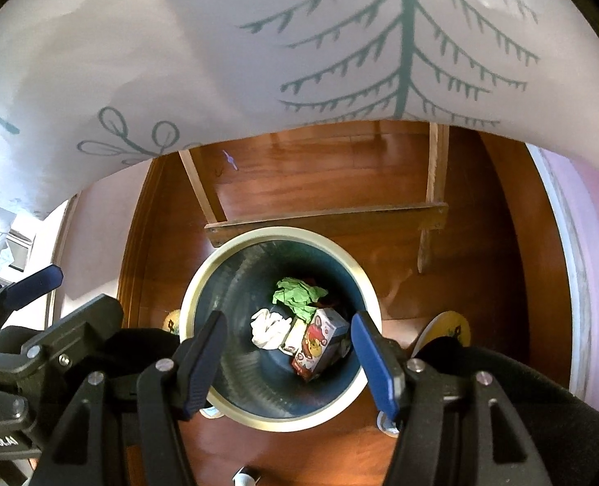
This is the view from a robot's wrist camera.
Prompt: The spot at [347, 154] is how far from the camera?
Response: ~0.625 m

Prompt: Give an estimate of the distance between the spot at [465, 333] and the spot at [267, 184].
Response: ~0.575 m

Prompt: What's the depth of the spot at [476, 271] in this frame?
Response: ~0.430 m

Prompt: Estimate how far the spot at [476, 271] lies from the spot at [478, 251] in the physical scene.
Response: ~0.046 m

Prompt: need distance the spot at [347, 154] to the spot at [323, 342]
Response: ~0.475 m

Prompt: Say the depth of the spot at [465, 333].
Response: ~0.376 m

Prompt: Which one is more distant from the lens: the spot at [289, 213] or the spot at [267, 184]?
Response: the spot at [267, 184]

Prompt: Which of the spot at [323, 342] or the spot at [478, 251] is the shorter distance from the camera?
Response: the spot at [323, 342]

